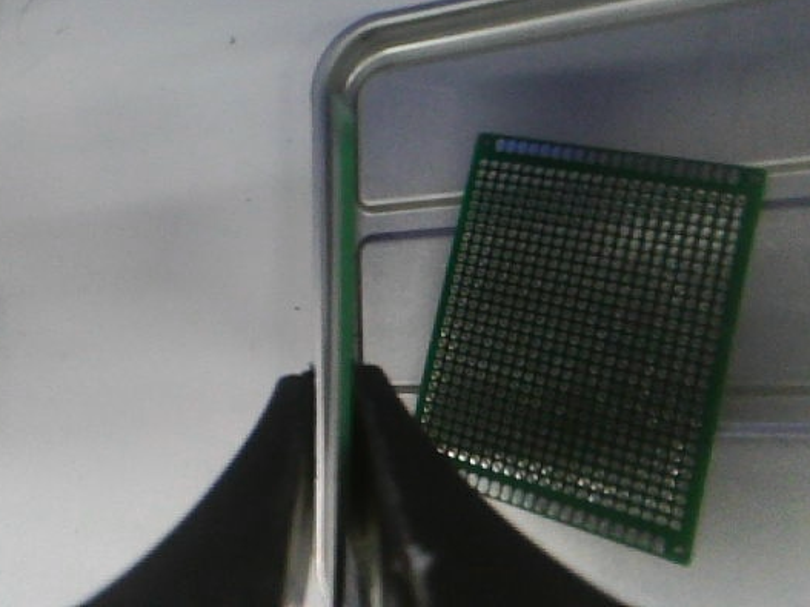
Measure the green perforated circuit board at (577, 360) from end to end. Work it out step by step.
True size ≈ 8.1 cm
Endpoints: (547, 515), (619, 152)
Size in the image = sqrt((619 - 547)^2 + (515 - 152)^2) = 370 px
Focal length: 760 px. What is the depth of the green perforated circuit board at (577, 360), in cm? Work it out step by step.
Distance from the camera = focal length * true size / size in the image = 760 * 8.1 / 370 = 16.6 cm
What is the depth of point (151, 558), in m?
0.069
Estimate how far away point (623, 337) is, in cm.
16.3
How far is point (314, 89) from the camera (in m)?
0.203
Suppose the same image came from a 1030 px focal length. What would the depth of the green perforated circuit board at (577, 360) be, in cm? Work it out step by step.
Distance from the camera = focal length * true size / size in the image = 1030 * 8.1 / 370 = 22.5 cm
